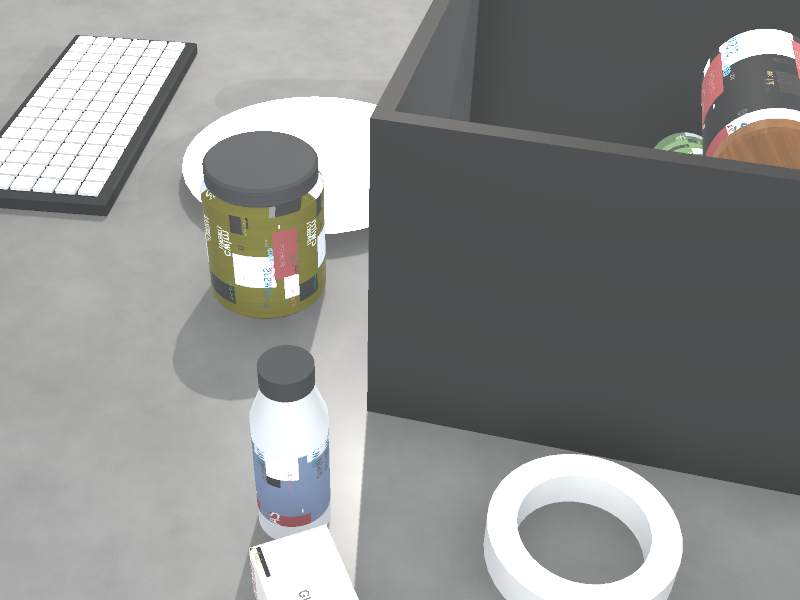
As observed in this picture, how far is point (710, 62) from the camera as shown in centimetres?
68.7

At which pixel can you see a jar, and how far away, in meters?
(264, 223), 0.679 meters

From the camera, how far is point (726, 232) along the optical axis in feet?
1.716

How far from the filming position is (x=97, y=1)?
1160 mm

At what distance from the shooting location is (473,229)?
1.836 feet

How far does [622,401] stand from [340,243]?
293mm

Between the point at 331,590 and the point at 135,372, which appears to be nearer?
the point at 331,590

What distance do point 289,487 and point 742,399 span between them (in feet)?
0.874

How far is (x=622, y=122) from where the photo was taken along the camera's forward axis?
0.816 m

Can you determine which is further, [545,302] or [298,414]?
[545,302]

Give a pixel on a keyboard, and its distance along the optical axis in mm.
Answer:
[88, 123], 915 mm

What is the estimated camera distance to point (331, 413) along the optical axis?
66.9 cm

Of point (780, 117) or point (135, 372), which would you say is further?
point (135, 372)

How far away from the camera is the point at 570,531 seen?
1.968 ft

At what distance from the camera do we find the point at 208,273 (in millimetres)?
780

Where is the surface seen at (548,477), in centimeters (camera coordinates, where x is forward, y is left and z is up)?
(60.0, -8.8, -10.5)

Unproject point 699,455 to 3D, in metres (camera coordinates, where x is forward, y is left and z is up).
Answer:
(0.625, -0.185, -0.096)

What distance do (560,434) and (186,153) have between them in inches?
16.89

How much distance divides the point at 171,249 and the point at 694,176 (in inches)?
17.40
